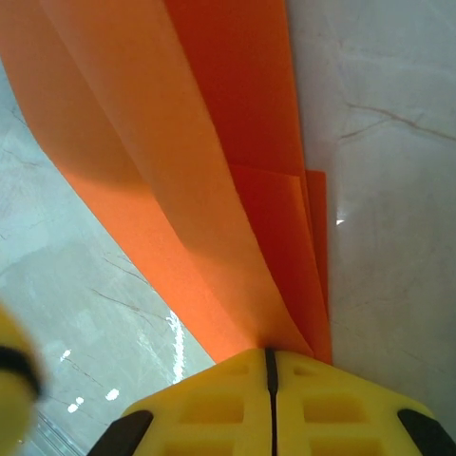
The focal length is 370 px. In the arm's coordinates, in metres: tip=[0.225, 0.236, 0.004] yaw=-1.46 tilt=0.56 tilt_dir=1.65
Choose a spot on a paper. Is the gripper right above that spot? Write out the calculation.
Paper: at (188, 180)
Spot straight below the gripper: (277, 367)
Offset right in the image ~ -0.021 m
Offset up in the image ~ 0.047 m
Image right, in the arm's axes = (cos(yaw), sin(yaw)) = (cos(-1.46), sin(-1.46)) = (0.111, -0.994)
Image up, in the arm's axes = (-sin(yaw), cos(yaw)) = (0.994, 0.111)
Move = offset right * image right + offset up * image up = -0.021 * (0.111, -0.994) + 0.047 * (0.994, 0.111) = (0.044, 0.026) m
Goal = tip + move = (0.225, 0.236) + (0.044, 0.026) = (0.269, 0.262) m
Distance to move = sqrt(0.044**2 + 0.026**2) = 0.051 m
Lined up (within 0.02 m)? 0.051 >= 0.02, so no
